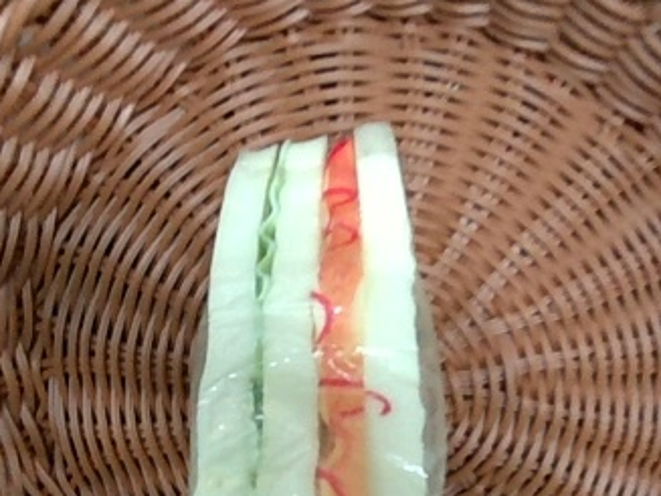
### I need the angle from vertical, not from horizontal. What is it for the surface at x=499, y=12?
26 deg

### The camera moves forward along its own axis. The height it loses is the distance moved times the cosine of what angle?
4 deg

